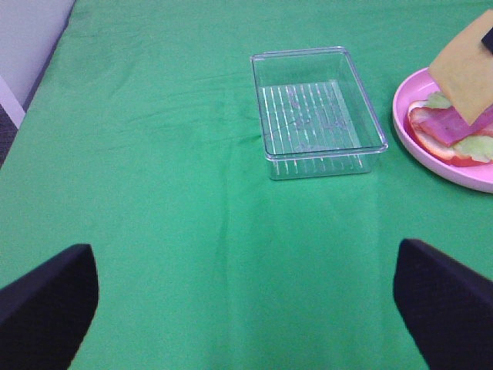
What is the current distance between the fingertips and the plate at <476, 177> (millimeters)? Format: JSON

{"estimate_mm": 373}

